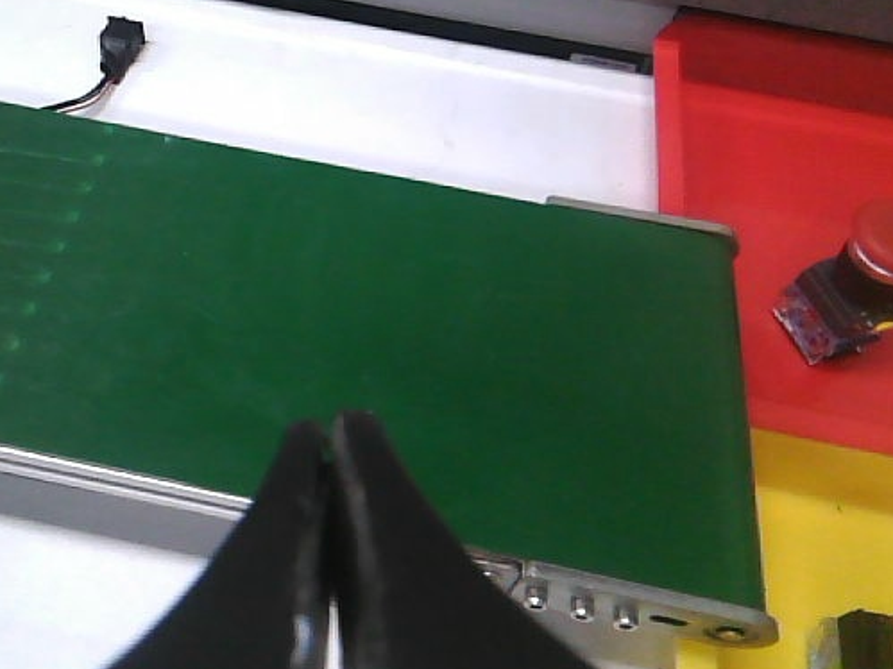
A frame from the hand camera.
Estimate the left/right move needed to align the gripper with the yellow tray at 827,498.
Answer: Right by 203 millimetres
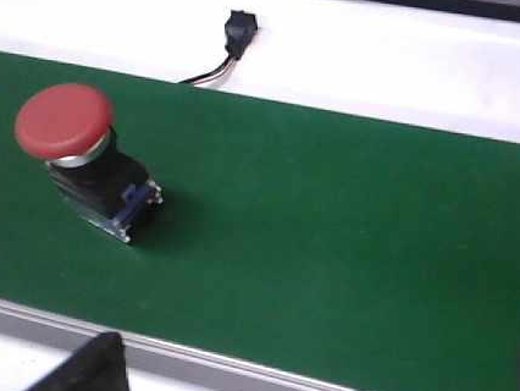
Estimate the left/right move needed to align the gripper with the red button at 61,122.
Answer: Left by 102 millimetres
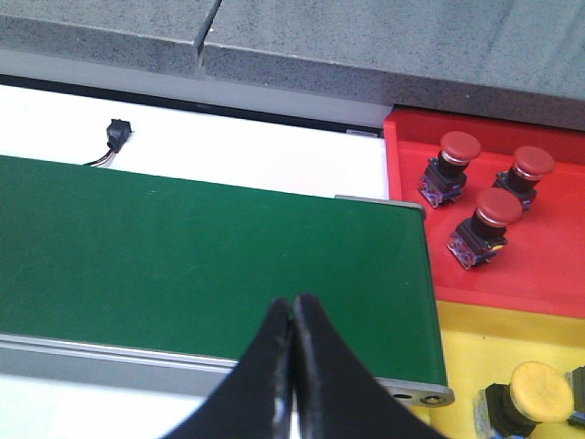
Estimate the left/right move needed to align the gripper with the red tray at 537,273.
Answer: Right by 229 millimetres
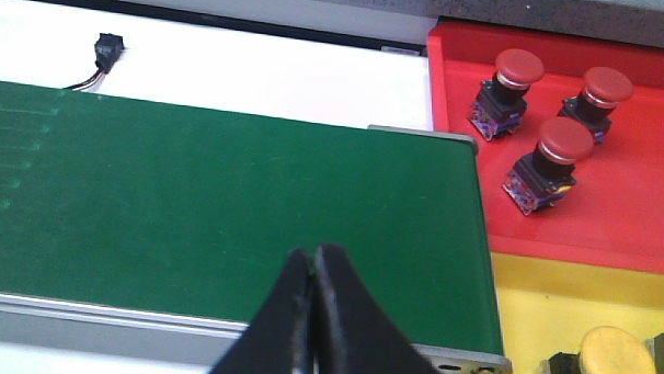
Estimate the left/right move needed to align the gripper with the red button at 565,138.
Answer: Right by 173 millimetres
